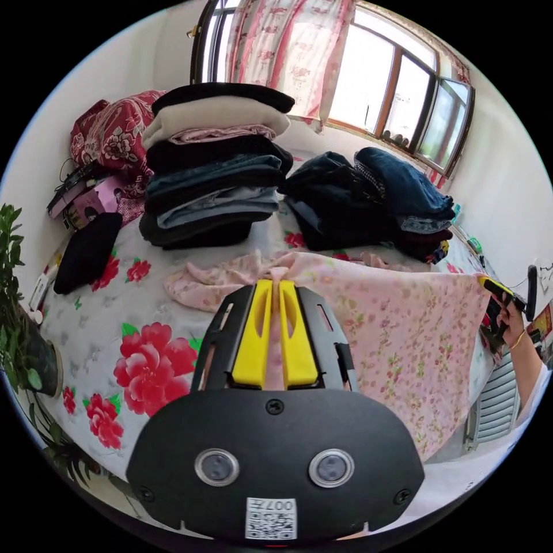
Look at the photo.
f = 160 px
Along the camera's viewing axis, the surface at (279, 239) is 20.5 in out.
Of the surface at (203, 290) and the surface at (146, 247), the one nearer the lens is the surface at (203, 290).
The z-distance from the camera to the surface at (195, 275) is 15.1 in.
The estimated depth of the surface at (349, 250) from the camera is 21.0 in.
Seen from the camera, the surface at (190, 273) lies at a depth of 15.3 in.
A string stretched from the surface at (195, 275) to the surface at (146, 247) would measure 10.2 in.
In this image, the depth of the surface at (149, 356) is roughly 10.2 in.
